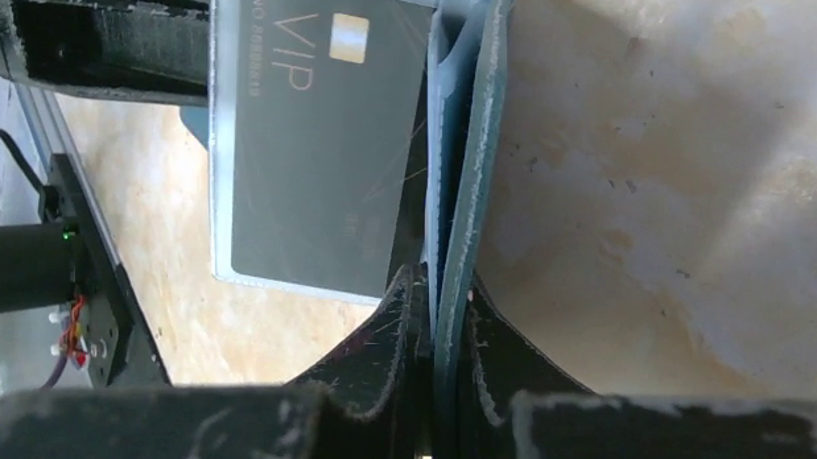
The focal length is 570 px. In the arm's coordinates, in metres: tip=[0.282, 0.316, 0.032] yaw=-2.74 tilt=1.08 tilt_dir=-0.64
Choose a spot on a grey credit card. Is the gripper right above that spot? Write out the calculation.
Grey credit card: pixel (331, 52)
Going straight down, the gripper lands at: (487, 269)
Gap right in the picture ≈ -0.005 m
Gap up in the picture ≈ 0.053 m
Picture right, in the arm's axes = (cos(yaw), sin(yaw)) = (cos(-2.74), sin(-2.74)) = (-0.920, -0.391)
Picture up, in the arm's axes = (-sin(yaw), cos(yaw)) = (0.391, -0.920)
Move = gap right × picture right + gap up × picture up = -0.005 × (-0.920, -0.391) + 0.053 × (0.391, -0.920) = (0.025, -0.047) m
Goal = tip + move = (0.282, 0.316) + (0.025, -0.047) = (0.307, 0.269) m
Length of the move = √(0.025² + (-0.047)²) = 0.053 m
Lined up (within 0.02 m)? 0.053 ≥ 0.02, so no
